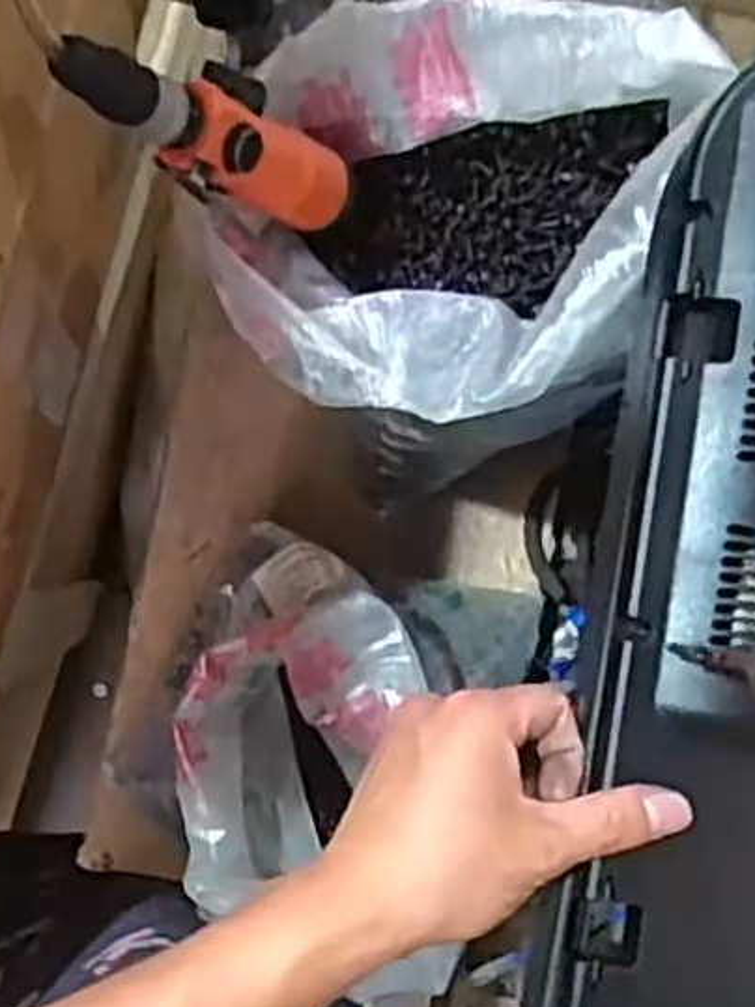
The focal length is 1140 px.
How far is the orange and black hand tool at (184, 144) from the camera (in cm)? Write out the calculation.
Edge pixels: (57, 48), (341, 215)
True span across the view ≈ 13.9 cm
Span in the image = √((341 - 57)² + (215 - 48)²) = 329 px
Distance from the camera = focal length · true span / span in the image = 1140 · 13.9 / 329 = 48.2 cm
